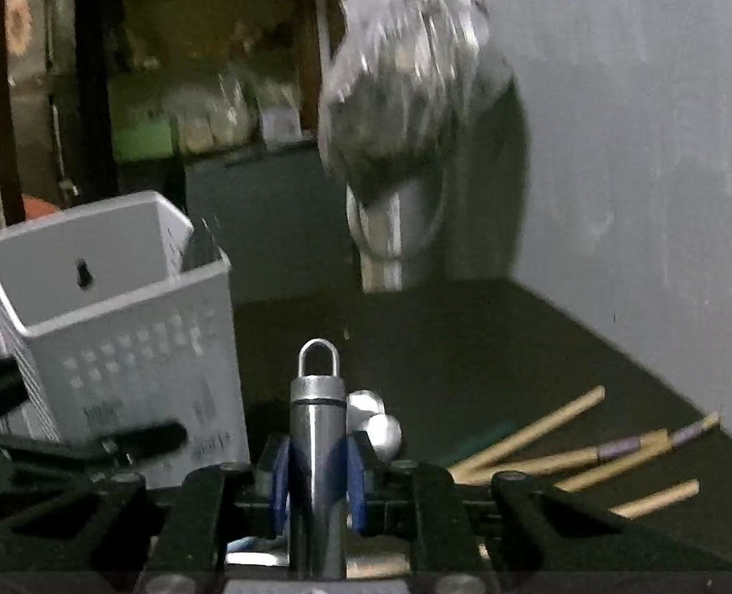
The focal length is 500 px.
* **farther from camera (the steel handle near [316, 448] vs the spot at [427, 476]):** the steel handle near [316, 448]
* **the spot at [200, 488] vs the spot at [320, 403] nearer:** the spot at [200, 488]
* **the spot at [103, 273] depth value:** 0.268 meters
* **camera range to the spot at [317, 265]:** 1.261 meters
